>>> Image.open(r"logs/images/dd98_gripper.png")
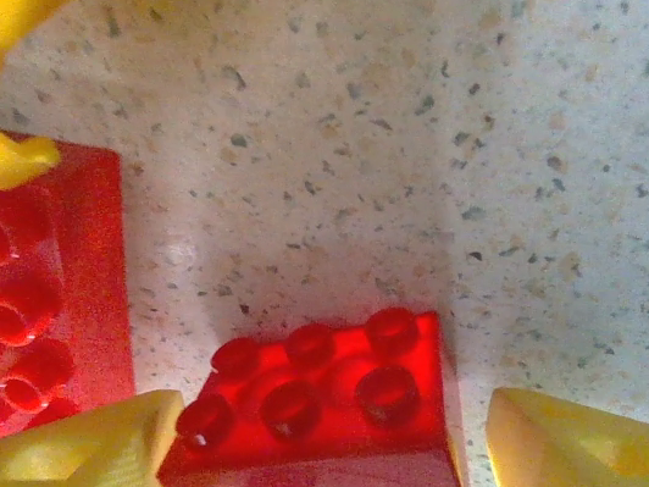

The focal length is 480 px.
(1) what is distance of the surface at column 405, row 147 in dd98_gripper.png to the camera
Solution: 79 millimetres
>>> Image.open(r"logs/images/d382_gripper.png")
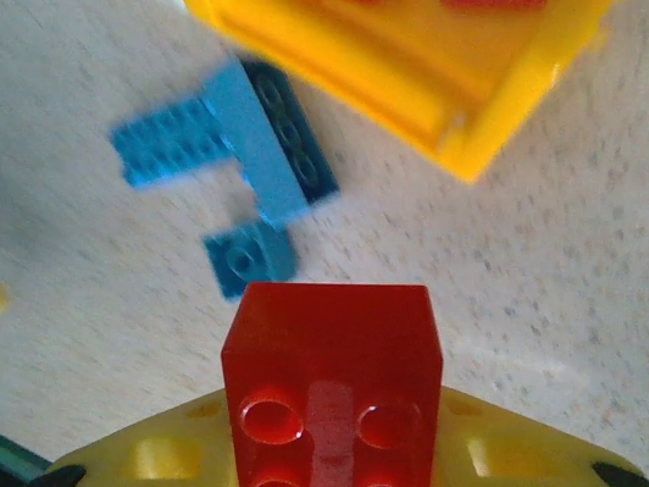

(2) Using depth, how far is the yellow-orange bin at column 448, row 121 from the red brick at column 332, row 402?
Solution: 97 millimetres
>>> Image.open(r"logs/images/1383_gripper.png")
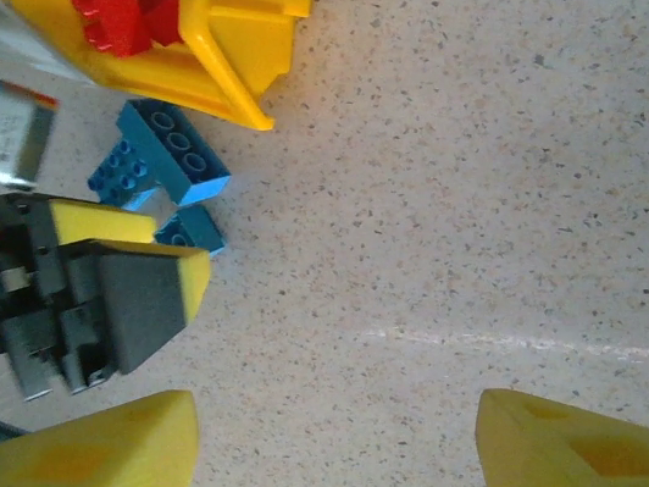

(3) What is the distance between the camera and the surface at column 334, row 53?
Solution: 224 millimetres
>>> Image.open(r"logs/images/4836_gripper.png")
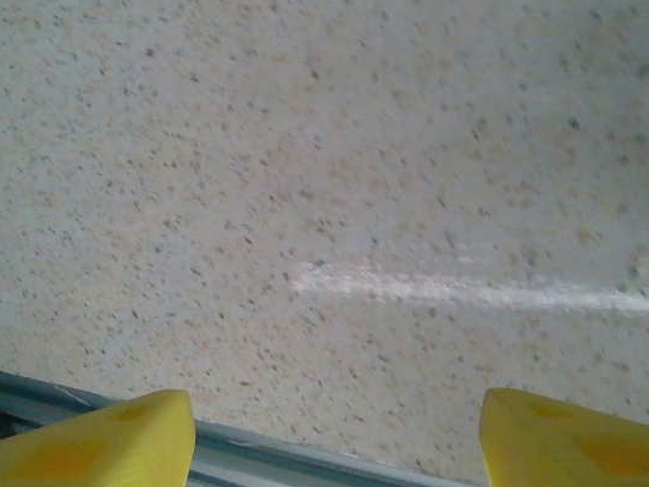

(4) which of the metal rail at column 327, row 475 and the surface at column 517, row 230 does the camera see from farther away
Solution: the metal rail at column 327, row 475
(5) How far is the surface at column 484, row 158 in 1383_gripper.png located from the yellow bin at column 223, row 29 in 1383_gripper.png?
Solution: 119 millimetres
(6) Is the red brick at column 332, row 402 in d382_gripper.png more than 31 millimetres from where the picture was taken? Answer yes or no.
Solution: yes
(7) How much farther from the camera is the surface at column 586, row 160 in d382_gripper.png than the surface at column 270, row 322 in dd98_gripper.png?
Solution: 64 millimetres
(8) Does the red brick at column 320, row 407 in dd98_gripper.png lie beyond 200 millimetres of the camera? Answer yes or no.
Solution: no
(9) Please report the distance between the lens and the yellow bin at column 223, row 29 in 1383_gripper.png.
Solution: 182 millimetres
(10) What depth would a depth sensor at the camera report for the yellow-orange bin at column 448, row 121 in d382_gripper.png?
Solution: 137 millimetres
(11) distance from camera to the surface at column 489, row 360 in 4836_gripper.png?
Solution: 174 millimetres
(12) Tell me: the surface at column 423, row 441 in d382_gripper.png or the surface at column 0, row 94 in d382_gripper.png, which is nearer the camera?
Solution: the surface at column 423, row 441 in d382_gripper.png
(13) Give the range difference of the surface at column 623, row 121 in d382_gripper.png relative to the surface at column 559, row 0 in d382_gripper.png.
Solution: 62 millimetres
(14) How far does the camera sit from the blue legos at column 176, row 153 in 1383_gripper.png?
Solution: 267 millimetres
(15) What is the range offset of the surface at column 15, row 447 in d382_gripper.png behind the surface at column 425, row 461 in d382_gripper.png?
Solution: 333 millimetres
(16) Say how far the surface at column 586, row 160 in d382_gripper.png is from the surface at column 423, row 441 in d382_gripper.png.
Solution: 135 millimetres
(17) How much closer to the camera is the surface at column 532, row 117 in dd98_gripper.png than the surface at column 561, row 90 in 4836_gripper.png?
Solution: 61 millimetres
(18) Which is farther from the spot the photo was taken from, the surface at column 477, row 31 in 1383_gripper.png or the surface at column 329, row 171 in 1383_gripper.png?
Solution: the surface at column 329, row 171 in 1383_gripper.png
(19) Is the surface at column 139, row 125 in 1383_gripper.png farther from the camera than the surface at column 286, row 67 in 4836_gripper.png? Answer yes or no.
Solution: yes
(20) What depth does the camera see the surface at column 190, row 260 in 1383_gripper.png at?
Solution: 226 millimetres
